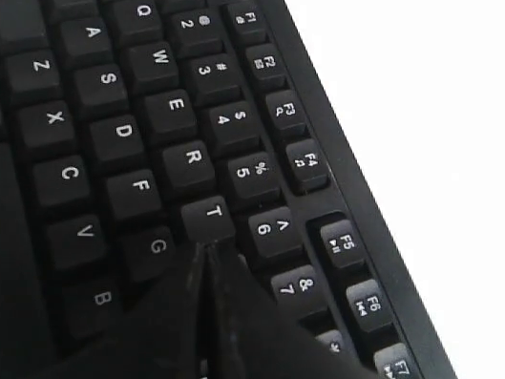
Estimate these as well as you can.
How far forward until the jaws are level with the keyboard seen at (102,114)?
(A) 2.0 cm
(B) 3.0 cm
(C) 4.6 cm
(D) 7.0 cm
(C)
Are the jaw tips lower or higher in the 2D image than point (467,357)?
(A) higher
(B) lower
(A)
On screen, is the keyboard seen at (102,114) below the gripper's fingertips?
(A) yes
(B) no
(B)
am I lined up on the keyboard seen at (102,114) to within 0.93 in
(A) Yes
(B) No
(B)
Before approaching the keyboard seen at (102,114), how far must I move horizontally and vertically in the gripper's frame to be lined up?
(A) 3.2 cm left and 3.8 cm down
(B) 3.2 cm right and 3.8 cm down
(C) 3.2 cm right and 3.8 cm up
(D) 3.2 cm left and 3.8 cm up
(D)
